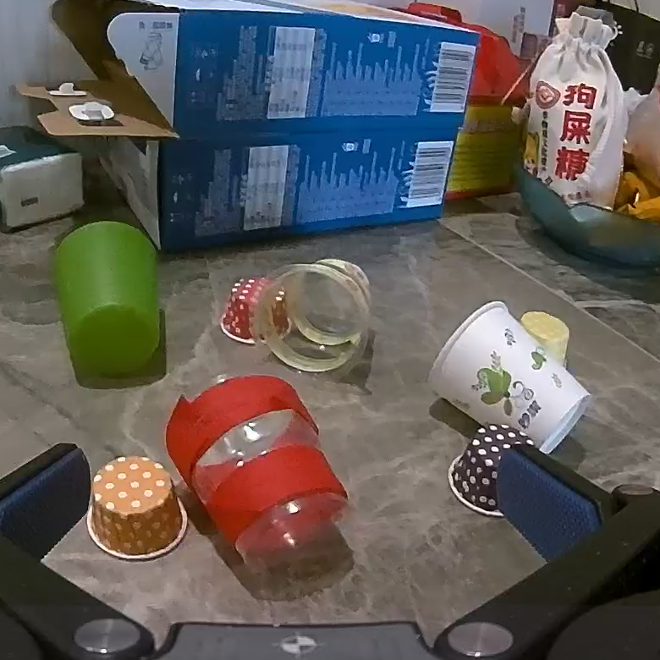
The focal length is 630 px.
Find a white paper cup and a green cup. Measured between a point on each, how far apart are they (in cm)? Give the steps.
White paper cup: at (507, 378), depth ≈ 33.9 cm
Green cup: at (108, 297), depth ≈ 36.5 cm
Offset in the image plane ≈ 23.4 cm
Depth offset = 36.5 − 33.9 = 2.6 cm
Distance = √(offset in the image plane² + depth offset²) = √(23.4² + 2.6²) = 23.5 cm
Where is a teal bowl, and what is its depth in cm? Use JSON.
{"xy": [618, 230], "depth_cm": 53.5}
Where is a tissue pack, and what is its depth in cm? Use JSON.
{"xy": [21, 184], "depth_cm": 53.7}
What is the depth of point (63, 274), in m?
0.389
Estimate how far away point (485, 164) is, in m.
0.699
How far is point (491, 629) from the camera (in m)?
0.060
